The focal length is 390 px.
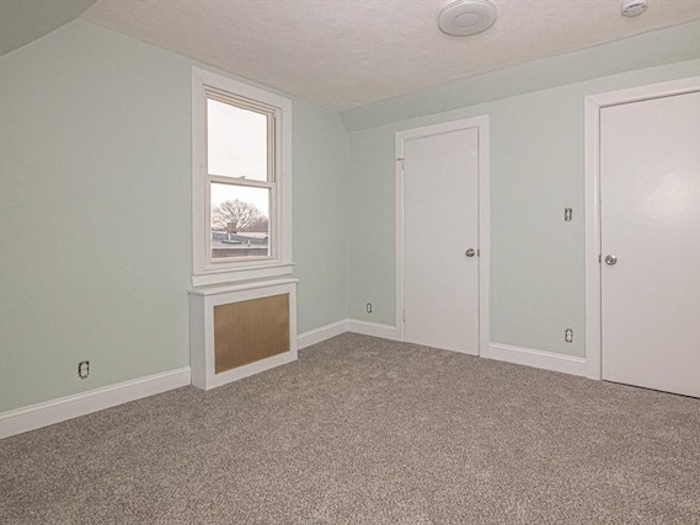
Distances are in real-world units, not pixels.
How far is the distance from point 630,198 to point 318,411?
270 centimetres

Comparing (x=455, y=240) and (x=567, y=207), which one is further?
(x=455, y=240)

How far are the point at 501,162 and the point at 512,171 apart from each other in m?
0.13

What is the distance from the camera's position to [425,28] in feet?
8.14

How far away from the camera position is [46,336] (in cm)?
235

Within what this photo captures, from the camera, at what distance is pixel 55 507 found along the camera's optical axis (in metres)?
1.63

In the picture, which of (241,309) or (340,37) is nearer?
(340,37)

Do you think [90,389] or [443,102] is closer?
[90,389]

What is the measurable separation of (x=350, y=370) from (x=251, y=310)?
95 cm

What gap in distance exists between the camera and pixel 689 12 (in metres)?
2.27

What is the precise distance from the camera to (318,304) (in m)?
4.21

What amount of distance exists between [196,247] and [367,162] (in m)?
2.16

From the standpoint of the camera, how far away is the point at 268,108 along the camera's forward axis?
11.9ft

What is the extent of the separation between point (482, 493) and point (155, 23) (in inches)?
124

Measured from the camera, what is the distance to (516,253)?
339cm

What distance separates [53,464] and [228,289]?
1.43 metres

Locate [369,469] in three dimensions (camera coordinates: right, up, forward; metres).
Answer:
(0.09, -0.98, 1.86)

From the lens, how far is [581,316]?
3.08 m

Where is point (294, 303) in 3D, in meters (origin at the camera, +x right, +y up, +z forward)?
(-0.50, -0.37, 3.58)

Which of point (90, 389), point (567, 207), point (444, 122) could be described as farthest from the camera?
point (444, 122)

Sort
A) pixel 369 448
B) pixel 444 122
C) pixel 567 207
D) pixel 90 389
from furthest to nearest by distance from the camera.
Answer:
pixel 444 122 → pixel 567 207 → pixel 90 389 → pixel 369 448

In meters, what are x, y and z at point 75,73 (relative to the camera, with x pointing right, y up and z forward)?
(-1.66, 1.15, 2.41)

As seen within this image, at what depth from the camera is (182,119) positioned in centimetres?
294
